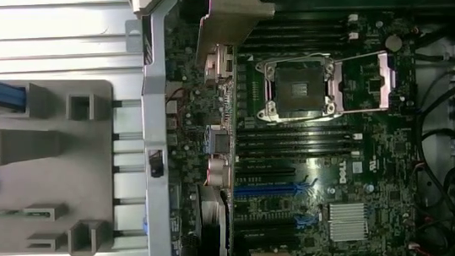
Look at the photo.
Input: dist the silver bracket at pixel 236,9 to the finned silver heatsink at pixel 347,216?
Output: 349 millimeters
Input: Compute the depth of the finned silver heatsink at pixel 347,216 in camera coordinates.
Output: 393 millimeters
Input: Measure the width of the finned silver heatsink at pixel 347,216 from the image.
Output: 44 millimeters
